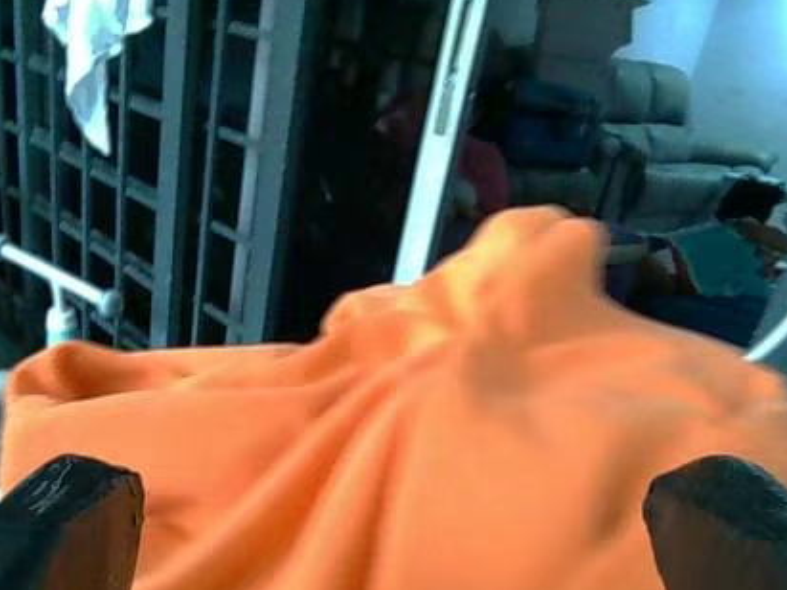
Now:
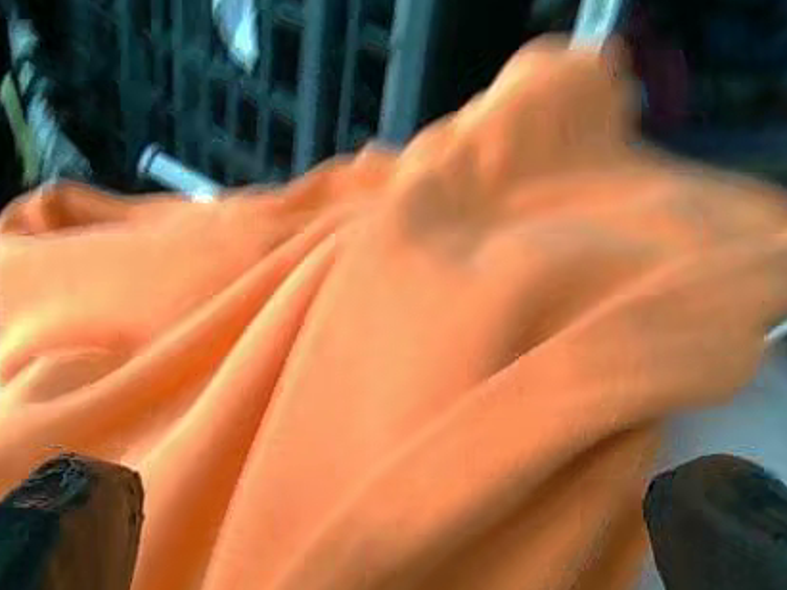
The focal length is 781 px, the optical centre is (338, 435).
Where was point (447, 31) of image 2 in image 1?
[304, 132]
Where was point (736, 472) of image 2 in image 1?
on the gripper
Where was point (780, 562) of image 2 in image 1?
on the gripper
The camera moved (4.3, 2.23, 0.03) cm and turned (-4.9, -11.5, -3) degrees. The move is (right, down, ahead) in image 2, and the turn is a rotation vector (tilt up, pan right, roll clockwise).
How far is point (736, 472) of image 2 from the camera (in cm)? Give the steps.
In image 1: it moves with the camera, so can't triangulate
Depth by eye ≈ 9.2 cm
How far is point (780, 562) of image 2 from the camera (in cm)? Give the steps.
In image 1: it moves with the camera, so can't triangulate
Depth by eye ≈ 7.3 cm
